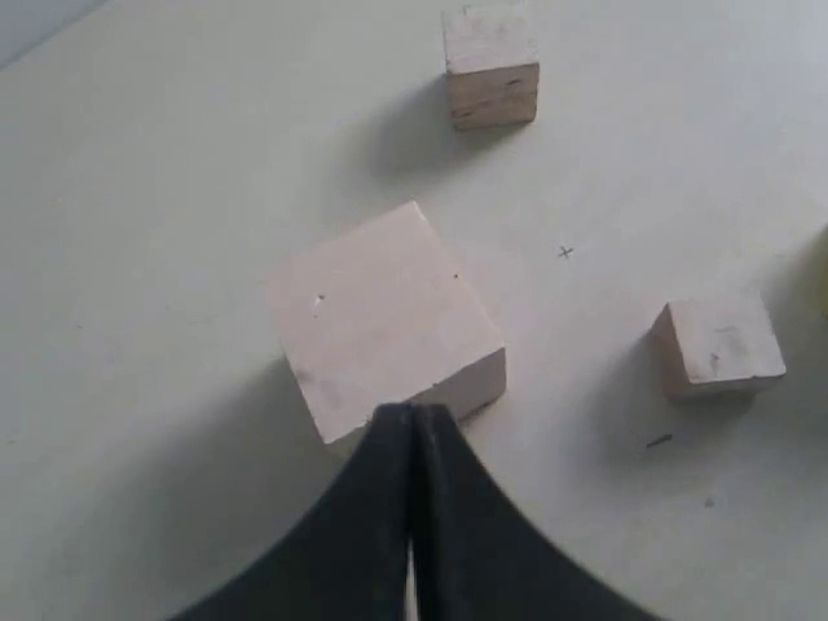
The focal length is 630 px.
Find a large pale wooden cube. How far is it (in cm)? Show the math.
Position in the image: (384, 320)
Opposite edges: (295, 377), (475, 293)
Size in pixels = √((475 − 295)² + (377 − 293)²) = 199 px
Real size ≈ 8.1 cm
Depth = focal length × real size / size in pixels = 630 × 8.1 / 199 = 25.6 cm
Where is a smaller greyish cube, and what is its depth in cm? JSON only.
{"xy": [717, 342], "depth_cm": 28.1}
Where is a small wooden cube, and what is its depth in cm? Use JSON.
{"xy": [489, 65], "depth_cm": 35.2}
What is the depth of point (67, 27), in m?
0.481
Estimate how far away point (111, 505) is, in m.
0.327
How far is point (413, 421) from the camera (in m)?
0.107
